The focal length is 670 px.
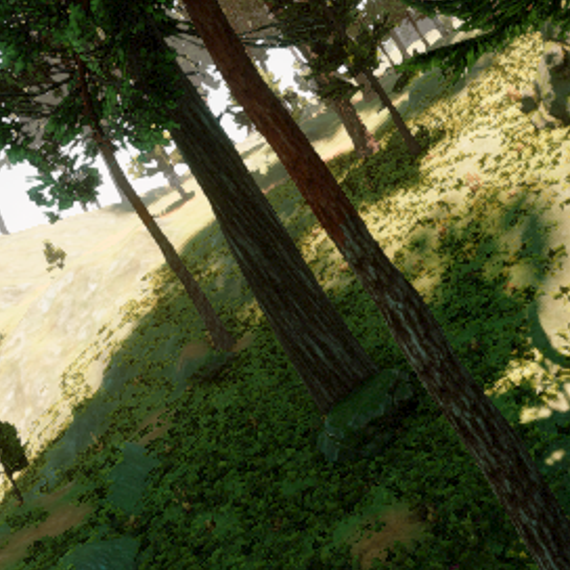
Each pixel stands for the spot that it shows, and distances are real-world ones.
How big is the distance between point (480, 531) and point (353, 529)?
3.10 metres

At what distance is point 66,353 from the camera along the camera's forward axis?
3972 cm

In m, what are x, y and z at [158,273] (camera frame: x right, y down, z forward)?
(-7.32, -0.92, 39.06)

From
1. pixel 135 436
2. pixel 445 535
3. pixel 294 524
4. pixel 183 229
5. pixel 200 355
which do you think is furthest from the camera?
pixel 183 229

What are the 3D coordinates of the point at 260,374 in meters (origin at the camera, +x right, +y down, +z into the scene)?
(-0.87, 2.90, 24.72)

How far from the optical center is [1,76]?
27.1 metres

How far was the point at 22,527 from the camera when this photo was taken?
74.0ft

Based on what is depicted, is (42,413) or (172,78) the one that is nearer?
(172,78)

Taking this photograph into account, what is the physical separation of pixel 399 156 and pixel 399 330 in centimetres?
2260

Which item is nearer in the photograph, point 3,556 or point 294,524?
point 294,524

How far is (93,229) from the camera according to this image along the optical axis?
75.5 m

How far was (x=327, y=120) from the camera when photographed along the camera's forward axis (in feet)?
170

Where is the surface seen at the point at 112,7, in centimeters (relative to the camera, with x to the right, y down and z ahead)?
(-390, -625, 1409)

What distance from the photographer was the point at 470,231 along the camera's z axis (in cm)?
2322

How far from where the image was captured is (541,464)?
14.7 meters

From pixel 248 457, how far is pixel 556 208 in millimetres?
11708

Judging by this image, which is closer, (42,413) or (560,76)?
(560,76)

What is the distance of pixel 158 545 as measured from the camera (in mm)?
19366

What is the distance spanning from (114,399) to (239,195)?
656 inches

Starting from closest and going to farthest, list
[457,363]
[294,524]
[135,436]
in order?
[457,363]
[294,524]
[135,436]

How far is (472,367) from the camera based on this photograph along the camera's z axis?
1810 centimetres

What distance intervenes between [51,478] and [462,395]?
2371cm

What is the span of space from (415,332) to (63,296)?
37.1 m
